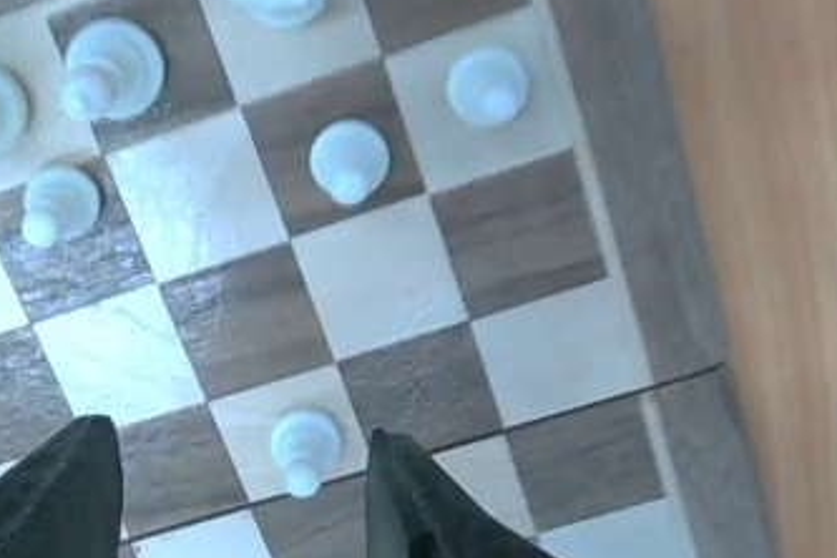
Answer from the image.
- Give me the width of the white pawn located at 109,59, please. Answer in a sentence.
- The width of the white pawn located at 109,59 is 1.9 centimeters.
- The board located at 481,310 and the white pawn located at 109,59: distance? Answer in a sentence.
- Measured in 3D, the distance from the board located at 481,310 to the white pawn located at 109,59 is 9.4 centimeters.
